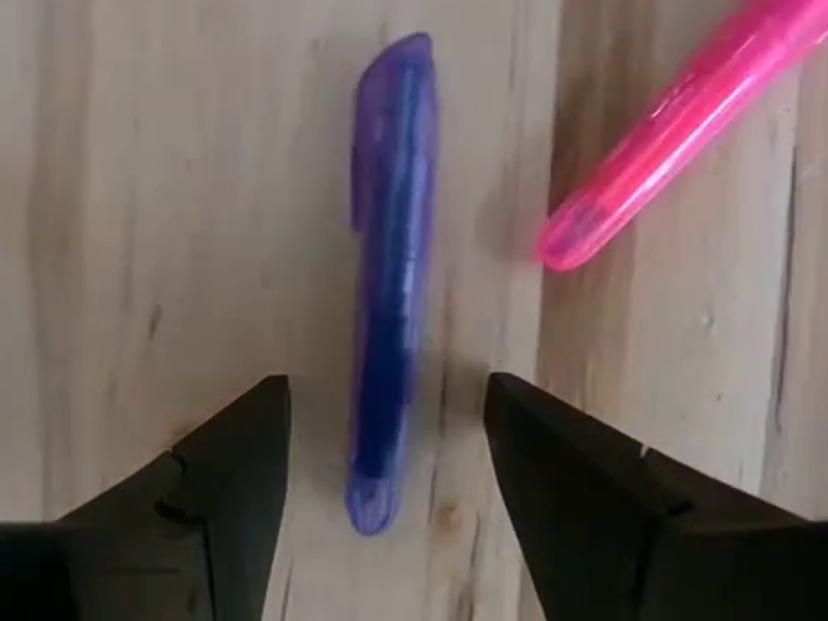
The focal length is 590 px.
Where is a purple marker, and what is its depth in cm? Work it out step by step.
Location: (395, 281)
Edge pixels: (388, 528), (396, 42)
Apparent span = sqrt((396 - 388)**2 + (528 - 42)**2) = 486 px
Actual span ~ 9.2 cm
Depth = focal length * actual span / apparent span = 590 * 9.2 / 486 = 11.2 cm
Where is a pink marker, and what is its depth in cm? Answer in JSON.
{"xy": [690, 119], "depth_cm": 10.1}
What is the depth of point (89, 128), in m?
0.113
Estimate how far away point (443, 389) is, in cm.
11.3
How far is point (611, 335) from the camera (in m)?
0.111
